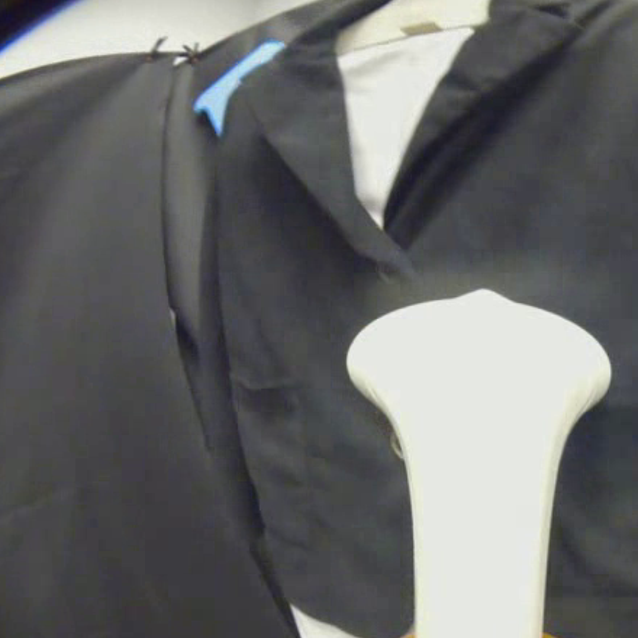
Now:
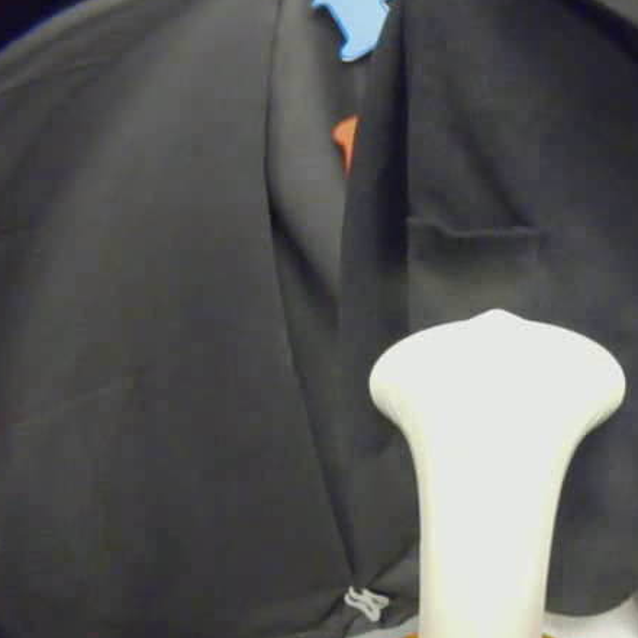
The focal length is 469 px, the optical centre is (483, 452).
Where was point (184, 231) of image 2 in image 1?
[107, 353]
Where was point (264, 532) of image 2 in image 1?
[213, 614]
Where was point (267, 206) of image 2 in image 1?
[174, 323]
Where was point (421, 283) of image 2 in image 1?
[245, 419]
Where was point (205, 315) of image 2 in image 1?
[133, 426]
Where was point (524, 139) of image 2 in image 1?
[279, 312]
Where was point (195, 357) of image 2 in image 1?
[129, 463]
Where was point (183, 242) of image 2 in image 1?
[107, 363]
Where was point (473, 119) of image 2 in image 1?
[251, 297]
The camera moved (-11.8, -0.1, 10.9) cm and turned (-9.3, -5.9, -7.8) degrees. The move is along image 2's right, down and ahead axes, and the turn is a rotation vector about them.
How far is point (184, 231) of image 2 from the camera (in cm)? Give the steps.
Match in image 1: (107, 353)
Lens distortion: too large to triangulate
Depth ≈ 55.2 cm
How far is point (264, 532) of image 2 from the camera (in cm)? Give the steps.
Match in image 1: (213, 614)
Lens distortion: too large to triangulate
Depth ≈ 98.9 cm
